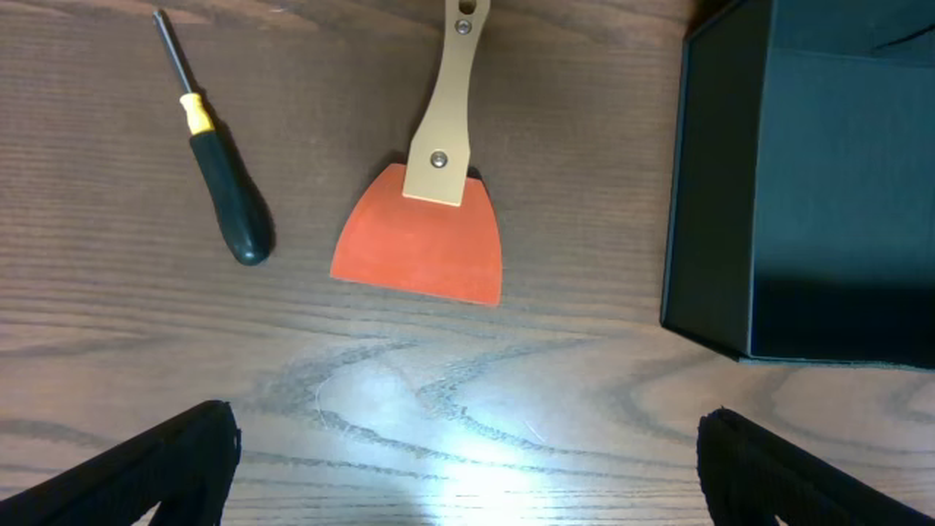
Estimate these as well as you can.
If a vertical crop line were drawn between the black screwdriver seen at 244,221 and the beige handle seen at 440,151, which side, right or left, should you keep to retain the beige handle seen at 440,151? right
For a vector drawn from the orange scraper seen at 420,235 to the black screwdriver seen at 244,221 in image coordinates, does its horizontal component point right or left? left
